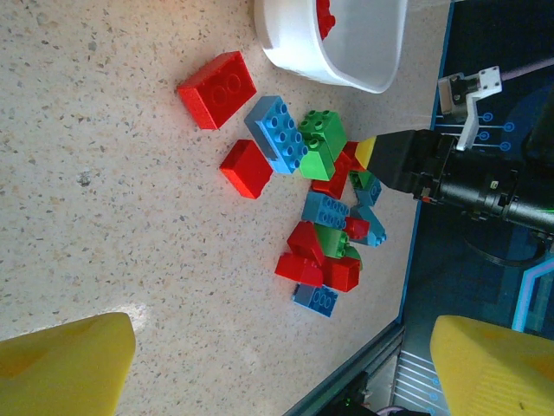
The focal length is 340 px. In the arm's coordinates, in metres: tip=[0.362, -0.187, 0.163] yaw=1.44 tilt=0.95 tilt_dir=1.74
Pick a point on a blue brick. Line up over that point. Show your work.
Blue brick: at (270, 123)
Going straight down, the gripper lands at: (62, 231)
Gap right in the image ≈ 0.147 m
Gap up in the image ≈ 0.059 m
Image right, in the arm's axes = (cos(yaw), sin(yaw)) = (cos(1.44), sin(1.44)) = (0.130, 0.991)
Image up, in the arm's axes = (-sin(yaw), cos(yaw)) = (-0.991, 0.130)
Move = gap right · image right + gap up · image up = 0.147 · (0.130, 0.991) + 0.059 · (-0.991, 0.130) = (-0.039, 0.153) m
Target = tip + move = (0.362, -0.187) + (-0.039, 0.153) = (0.323, -0.034) m
Length of the move = √((-0.039)² + 0.153²) = 0.158 m
Lined up before the move (within 0.02 m)? 0.158 ≥ 0.02, so no
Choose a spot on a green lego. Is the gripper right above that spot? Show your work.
Green lego: at (320, 125)
Going straight down, the gripper lands at: (62, 231)
Gap right in the image ≈ 0.215 m
Gap up in the image ≈ 0.058 m
Image right, in the arm's axes = (cos(yaw), sin(yaw)) = (cos(1.44), sin(1.44)) = (0.130, 0.991)
Image up, in the arm's axes = (-sin(yaw), cos(yaw)) = (-0.991, 0.130)
Move = gap right · image right + gap up · image up = 0.215 · (0.130, 0.991) + 0.058 · (-0.991, 0.130) = (-0.030, 0.221) m
Target = tip + move = (0.362, -0.187) + (-0.030, 0.221) = (0.332, 0.034) m
Length of the move = √((-0.030)² + 0.221²) = 0.223 m
Lined up (within 0.02 m)? 0.223 ≥ 0.02, so no
